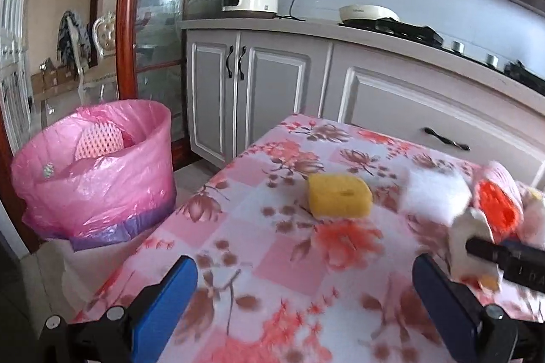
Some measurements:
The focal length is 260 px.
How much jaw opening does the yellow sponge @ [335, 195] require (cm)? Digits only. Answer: 6.7
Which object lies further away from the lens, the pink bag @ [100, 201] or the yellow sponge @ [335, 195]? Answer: yellow sponge
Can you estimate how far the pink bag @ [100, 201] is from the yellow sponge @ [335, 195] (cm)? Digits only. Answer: 23.2
